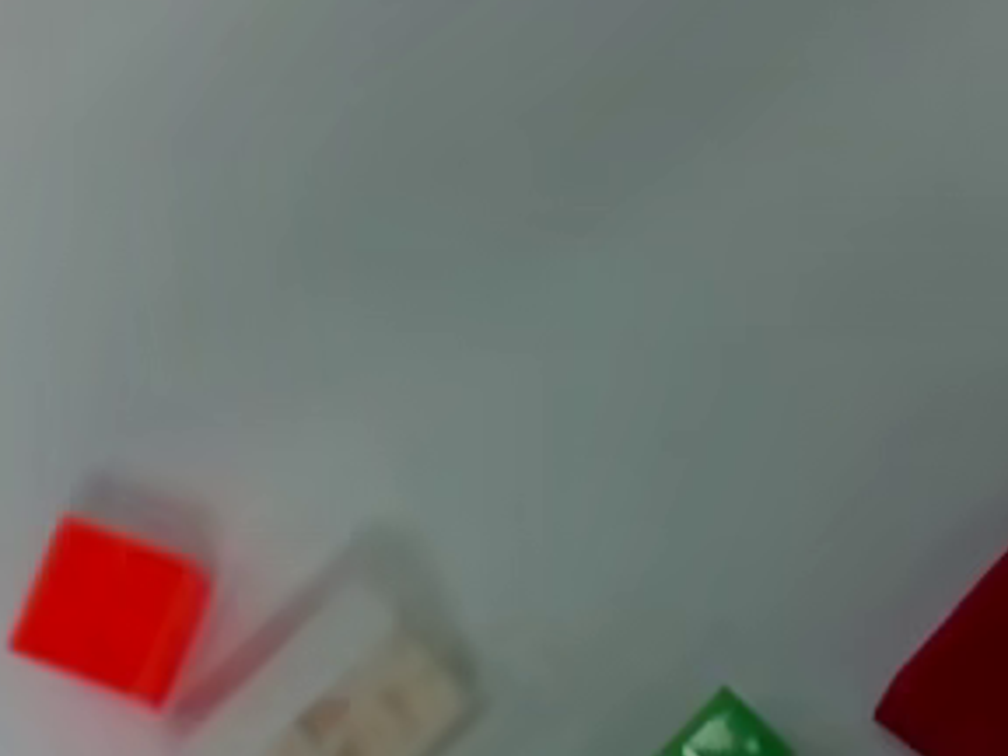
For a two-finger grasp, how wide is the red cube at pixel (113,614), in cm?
Somewhere near 1.8cm.

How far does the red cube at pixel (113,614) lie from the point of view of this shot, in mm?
About 219mm.

